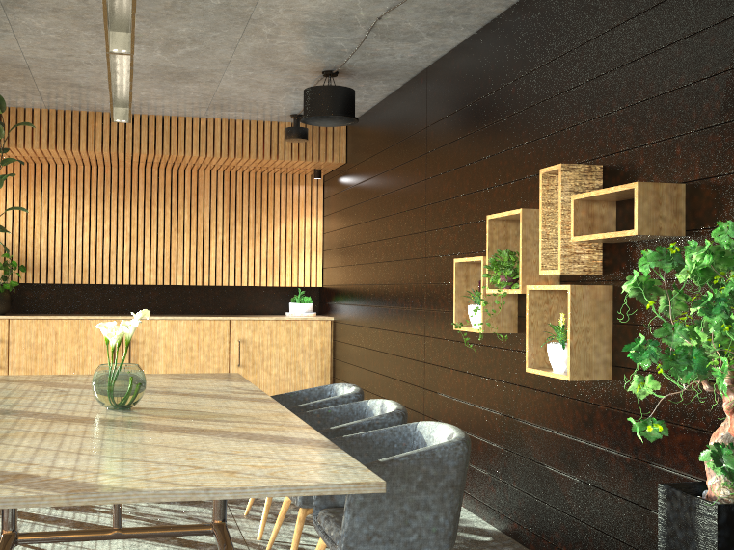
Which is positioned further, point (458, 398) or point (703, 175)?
point (458, 398)

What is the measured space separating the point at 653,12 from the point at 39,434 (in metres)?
3.50

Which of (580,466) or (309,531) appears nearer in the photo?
(580,466)

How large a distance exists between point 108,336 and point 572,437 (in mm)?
2640

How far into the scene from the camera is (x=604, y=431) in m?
4.57

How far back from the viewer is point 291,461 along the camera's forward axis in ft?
10.7

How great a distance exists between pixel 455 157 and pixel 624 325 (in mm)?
2571

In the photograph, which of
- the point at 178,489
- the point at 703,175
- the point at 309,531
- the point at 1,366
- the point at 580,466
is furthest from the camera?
the point at 1,366

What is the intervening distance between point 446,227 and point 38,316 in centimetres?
504

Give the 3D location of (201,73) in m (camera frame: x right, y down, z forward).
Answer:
(-1.46, -1.78, 7.47)

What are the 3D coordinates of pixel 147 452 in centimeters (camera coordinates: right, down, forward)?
(-89, 71, 340)

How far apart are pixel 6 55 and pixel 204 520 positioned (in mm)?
4088

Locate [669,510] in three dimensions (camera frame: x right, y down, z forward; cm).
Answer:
(110, 85, 318)

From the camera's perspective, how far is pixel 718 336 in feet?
10.2

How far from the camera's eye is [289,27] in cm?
617

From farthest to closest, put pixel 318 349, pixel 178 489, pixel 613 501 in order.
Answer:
pixel 318 349 → pixel 613 501 → pixel 178 489

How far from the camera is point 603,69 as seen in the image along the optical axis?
4.63 m

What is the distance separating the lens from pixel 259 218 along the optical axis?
10673 millimetres

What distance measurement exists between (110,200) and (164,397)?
19.0ft

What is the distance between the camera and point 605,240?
430cm

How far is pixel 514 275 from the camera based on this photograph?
512 centimetres

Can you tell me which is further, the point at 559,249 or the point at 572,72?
the point at 572,72

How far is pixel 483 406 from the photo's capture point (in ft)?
19.8
